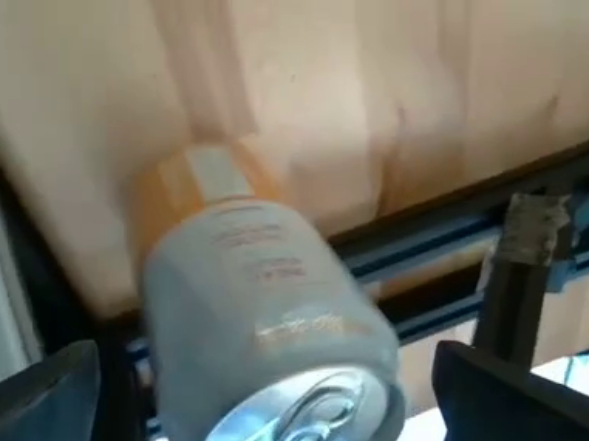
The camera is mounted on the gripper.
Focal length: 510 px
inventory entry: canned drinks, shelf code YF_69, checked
Input: In this picture, how far from the camera is the point at pixel (268, 341)? A rough figure will do. Answer in a sentence.
Output: I'd estimate 13 centimeters.
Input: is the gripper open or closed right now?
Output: it's open
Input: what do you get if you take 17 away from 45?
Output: 28
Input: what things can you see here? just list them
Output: a drink can, wooden boards, dark rails, gripper fingers
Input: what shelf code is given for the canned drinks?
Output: the shelf code for the canned drinks is YF_69.
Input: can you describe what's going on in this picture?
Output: a pale grey and orange drink can is seen up close, with its pull-tab end facing the camera. behind it are light wooden boards and some dark rails, and the dark tips of a gripper poke in at the bottom corners. the picture is a bit blurry and tilted.
